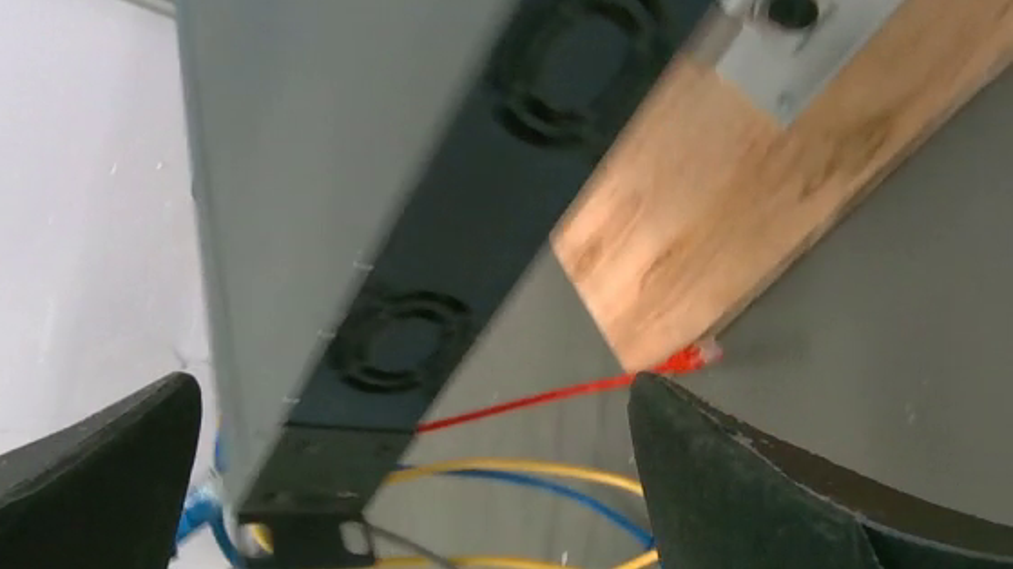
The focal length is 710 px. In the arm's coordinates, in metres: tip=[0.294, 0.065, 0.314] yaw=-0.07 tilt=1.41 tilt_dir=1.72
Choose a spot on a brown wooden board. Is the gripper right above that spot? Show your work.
Brown wooden board: pixel (709, 196)
Where the gripper would land: (958, 500)
Error right in the image ≈ -0.081 m
Error up in the image ≈ 0.192 m
Image right, in the arm's axes = (cos(yaw), sin(yaw)) = (cos(-0.07), sin(-0.07)) = (0.998, -0.070)
Image up, in the arm's axes = (-sin(yaw), cos(yaw)) = (0.070, 0.998)
Move = error right × image right + error up × image up = -0.081 × (0.998, -0.070) + 0.192 × (0.070, 0.998) = (-0.067, 0.197) m
Goal = tip + move = (0.294, 0.065) + (-0.067, 0.197) = (0.227, 0.262) m
Distance to move = √((-0.067)² + 0.197²) = 0.208 m
Lined up (within 0.02 m)? 0.208 ≥ 0.02, so no
